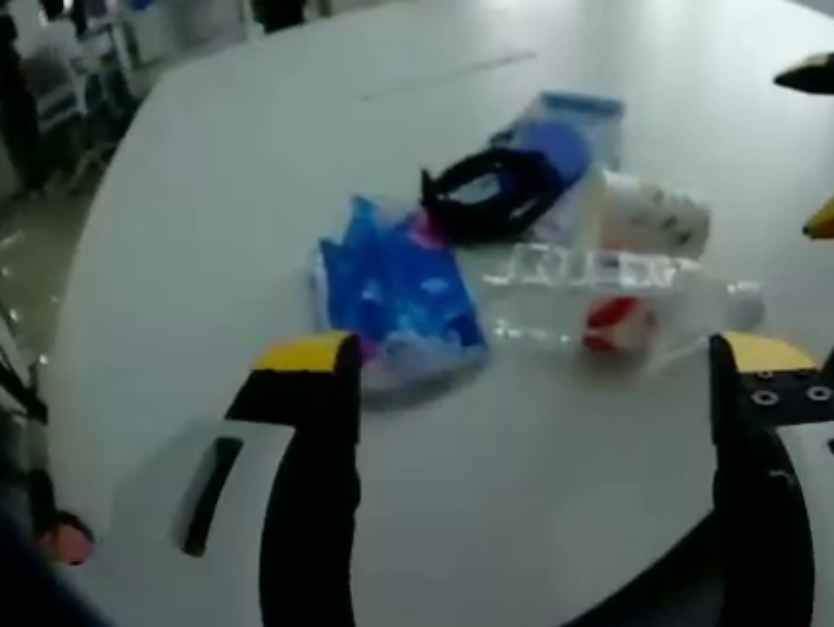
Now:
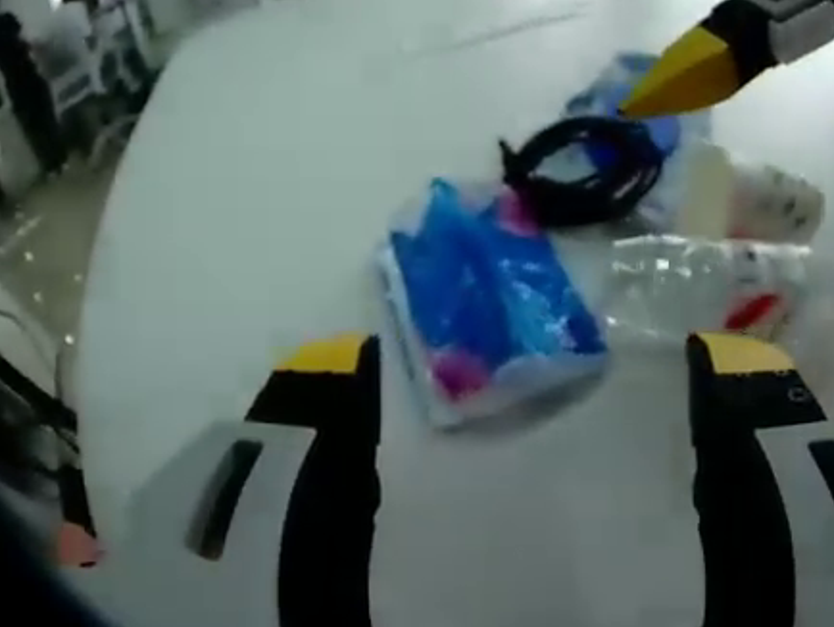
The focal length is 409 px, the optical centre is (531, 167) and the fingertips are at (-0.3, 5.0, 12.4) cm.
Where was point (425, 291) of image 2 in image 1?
[342, 291]
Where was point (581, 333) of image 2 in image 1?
[465, 330]
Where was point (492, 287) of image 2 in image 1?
[397, 289]
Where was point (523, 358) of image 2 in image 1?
[416, 349]
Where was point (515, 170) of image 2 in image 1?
[430, 193]
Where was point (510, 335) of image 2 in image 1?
[408, 330]
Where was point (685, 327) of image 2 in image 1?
[554, 327]
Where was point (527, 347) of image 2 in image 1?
[421, 340]
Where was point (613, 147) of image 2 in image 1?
[518, 174]
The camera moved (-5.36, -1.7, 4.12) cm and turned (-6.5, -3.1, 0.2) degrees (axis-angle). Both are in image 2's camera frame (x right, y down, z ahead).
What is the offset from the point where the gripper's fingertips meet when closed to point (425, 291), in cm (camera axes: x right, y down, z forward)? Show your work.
Match in image 1: (342, 291)
Lens distortion: too large to triangulate
Depth ≈ 22.0 cm
Right of the camera ≈ -6.0 cm
Down from the camera ≈ 7.0 cm
Offset = (right, down, depth) - fingertips = (-6.0, 7.0, 22.0) - (-0.3, 5.0, 12.4) = (-5.7, 2.0, 9.6) cm
Between the fingers? no
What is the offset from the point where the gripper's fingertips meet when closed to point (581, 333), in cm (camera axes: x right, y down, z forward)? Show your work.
Match in image 1: (465, 330)
Lens distortion: too large to triangulate
Depth ≈ 20.6 cm
Right of the camera ≈ 2.7 cm
Down from the camera ≈ 8.9 cm
Offset = (right, down, depth) - fingertips = (2.7, 8.9, 20.6) - (-0.3, 5.0, 12.4) = (3.0, 3.9, 8.2) cm
Between the fingers? no
